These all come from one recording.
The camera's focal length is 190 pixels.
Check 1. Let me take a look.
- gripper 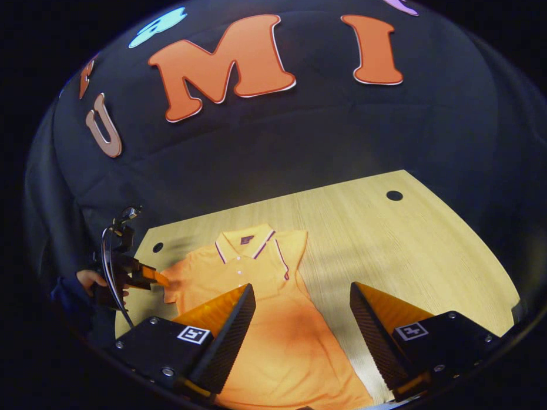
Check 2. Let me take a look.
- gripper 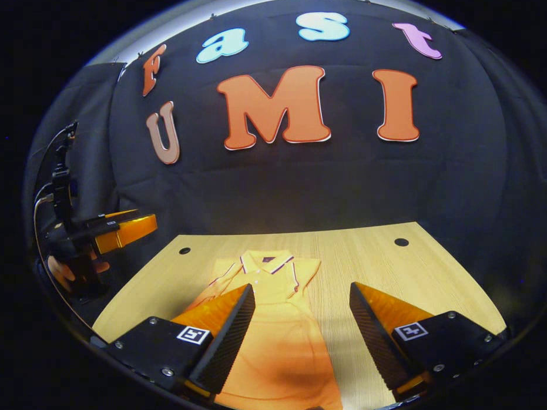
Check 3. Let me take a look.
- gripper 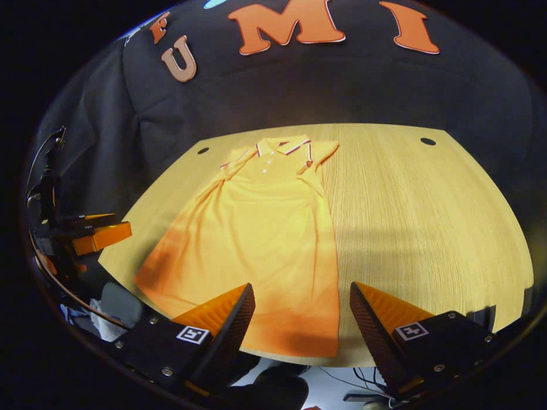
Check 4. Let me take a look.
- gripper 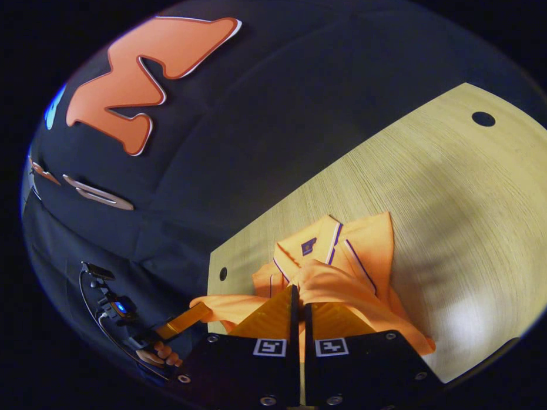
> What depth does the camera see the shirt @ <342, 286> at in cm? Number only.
13
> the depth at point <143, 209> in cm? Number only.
49
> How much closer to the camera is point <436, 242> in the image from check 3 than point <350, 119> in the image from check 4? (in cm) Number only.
11
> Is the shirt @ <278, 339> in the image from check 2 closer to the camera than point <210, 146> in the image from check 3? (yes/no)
yes
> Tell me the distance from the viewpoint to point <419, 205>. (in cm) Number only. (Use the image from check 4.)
22
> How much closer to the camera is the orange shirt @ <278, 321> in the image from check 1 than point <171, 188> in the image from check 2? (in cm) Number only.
45
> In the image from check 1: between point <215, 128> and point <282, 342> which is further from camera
point <215, 128>
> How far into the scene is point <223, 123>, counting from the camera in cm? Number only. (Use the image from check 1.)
44
